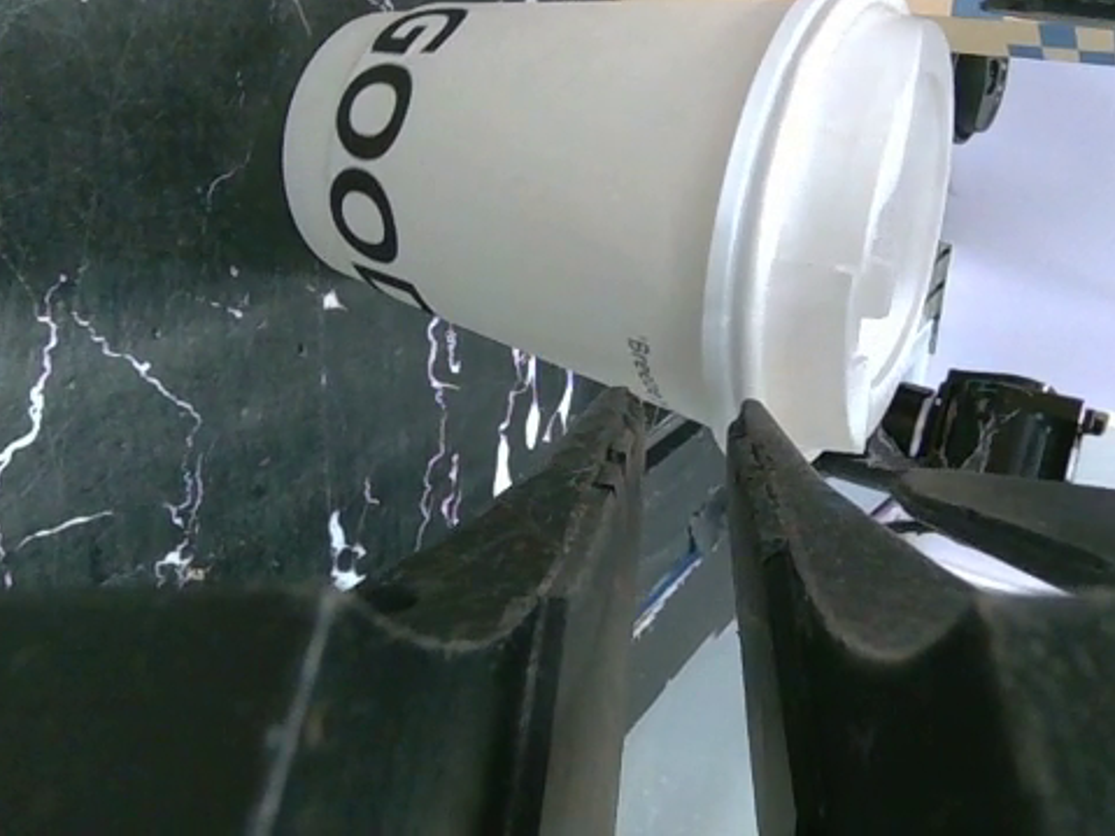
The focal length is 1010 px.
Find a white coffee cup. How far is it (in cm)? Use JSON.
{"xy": [545, 196], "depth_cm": 15.9}
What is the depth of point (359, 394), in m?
0.238
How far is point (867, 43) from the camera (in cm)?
15.7
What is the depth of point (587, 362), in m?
0.169
